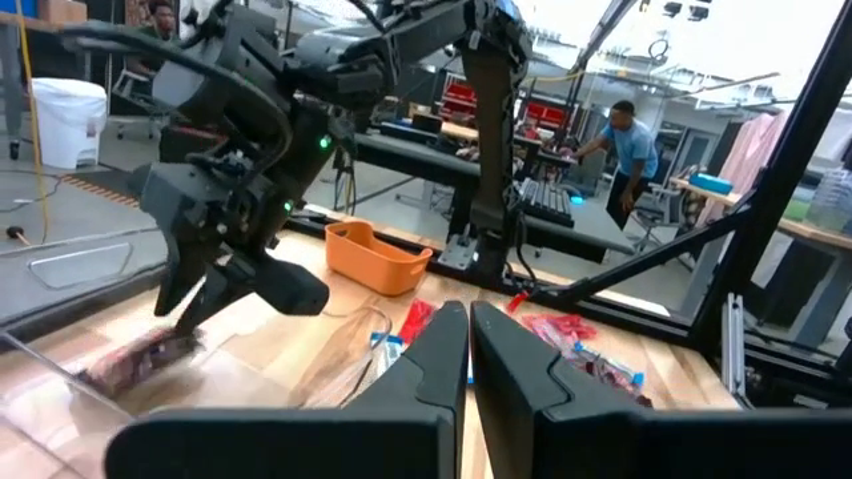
required gripper move to reach the bar @ (140,359): 242mm to the left, 148mm down, 192mm forward
